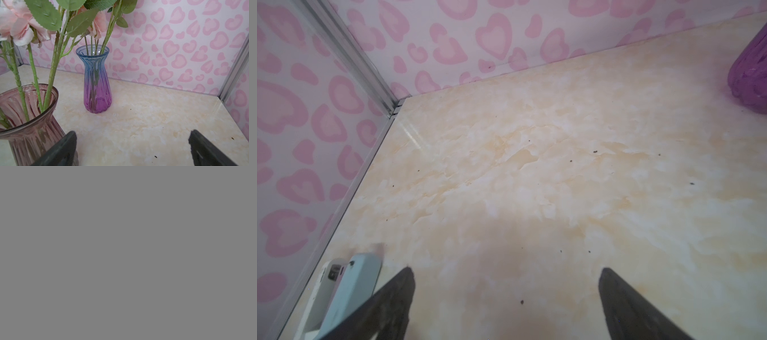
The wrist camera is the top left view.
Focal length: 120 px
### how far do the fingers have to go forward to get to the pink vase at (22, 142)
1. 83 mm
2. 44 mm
2.

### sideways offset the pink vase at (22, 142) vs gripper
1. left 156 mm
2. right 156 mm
1.

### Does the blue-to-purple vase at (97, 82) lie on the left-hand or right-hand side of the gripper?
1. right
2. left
2.

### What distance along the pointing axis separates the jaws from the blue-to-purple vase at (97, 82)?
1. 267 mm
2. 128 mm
1.

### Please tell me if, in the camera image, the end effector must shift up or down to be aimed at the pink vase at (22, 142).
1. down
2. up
1.

